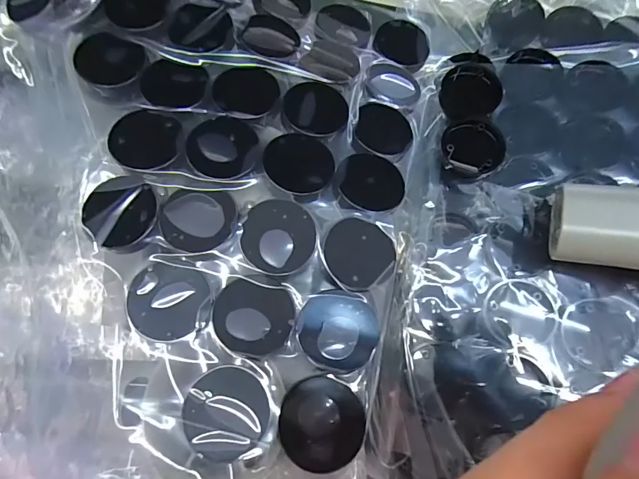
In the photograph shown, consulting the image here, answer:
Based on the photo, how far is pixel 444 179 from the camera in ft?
0.65

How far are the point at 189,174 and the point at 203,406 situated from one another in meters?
0.09

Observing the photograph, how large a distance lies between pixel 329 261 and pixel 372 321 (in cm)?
2.8

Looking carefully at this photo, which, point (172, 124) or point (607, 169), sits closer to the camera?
point (172, 124)

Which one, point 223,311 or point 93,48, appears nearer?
point 223,311

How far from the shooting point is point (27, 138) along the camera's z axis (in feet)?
0.74

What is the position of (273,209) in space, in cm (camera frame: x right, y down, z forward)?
(-1.8, -1.2, 15.5)

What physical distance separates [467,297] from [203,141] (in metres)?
0.14

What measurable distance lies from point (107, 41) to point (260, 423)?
0.572ft

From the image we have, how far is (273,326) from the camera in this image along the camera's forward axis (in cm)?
14.4

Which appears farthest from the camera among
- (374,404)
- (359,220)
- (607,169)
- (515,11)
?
(515,11)

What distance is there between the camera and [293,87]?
181 millimetres

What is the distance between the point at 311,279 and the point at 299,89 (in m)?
0.09

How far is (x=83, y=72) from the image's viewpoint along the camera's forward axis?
17.2 cm

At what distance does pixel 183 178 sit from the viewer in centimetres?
15.8

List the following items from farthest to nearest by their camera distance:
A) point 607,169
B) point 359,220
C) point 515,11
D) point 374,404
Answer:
point 515,11
point 607,169
point 359,220
point 374,404

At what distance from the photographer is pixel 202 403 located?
134mm

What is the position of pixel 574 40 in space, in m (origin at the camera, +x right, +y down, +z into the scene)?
(0.141, -0.110, 0.220)

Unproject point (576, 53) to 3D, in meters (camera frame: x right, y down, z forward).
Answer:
(0.139, -0.100, 0.214)

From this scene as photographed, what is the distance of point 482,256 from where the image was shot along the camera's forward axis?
18.6 cm

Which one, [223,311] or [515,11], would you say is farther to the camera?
[515,11]

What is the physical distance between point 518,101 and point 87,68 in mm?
206

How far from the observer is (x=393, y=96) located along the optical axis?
7.75 inches
